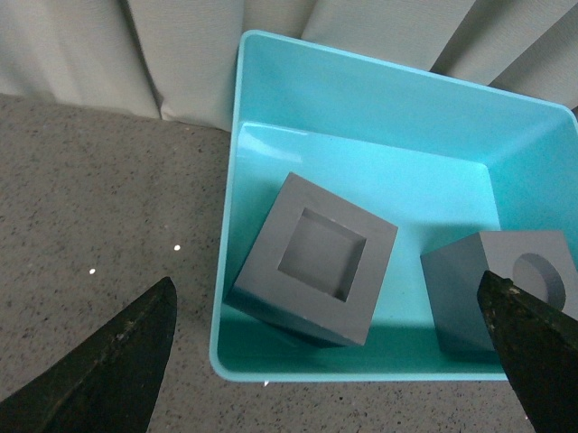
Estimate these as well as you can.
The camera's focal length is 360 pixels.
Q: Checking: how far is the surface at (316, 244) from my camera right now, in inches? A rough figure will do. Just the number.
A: 10
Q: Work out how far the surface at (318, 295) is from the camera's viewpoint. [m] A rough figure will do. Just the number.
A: 0.23
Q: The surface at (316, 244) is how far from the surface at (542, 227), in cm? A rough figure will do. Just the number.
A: 25
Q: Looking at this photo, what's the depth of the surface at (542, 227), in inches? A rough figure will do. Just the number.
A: 14
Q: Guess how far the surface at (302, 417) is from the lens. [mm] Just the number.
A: 273
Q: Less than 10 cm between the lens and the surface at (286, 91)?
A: No.
